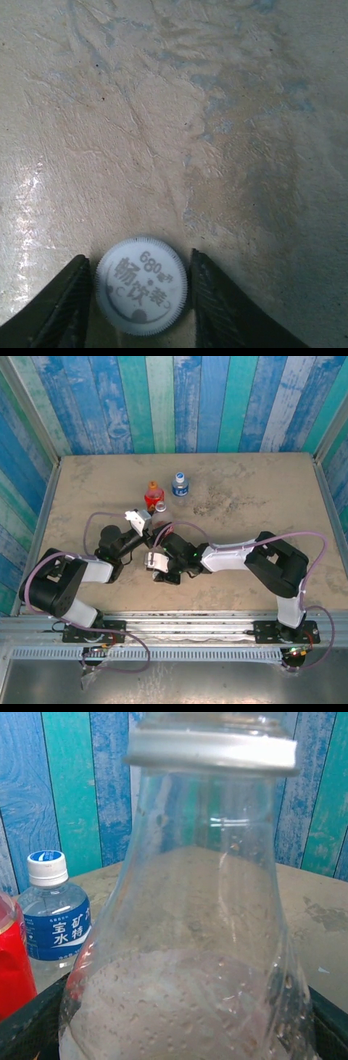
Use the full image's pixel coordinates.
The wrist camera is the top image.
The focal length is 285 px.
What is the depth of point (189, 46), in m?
0.118
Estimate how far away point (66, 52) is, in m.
0.119
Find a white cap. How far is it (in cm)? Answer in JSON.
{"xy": [140, 285], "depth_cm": 8.9}
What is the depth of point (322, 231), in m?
0.099
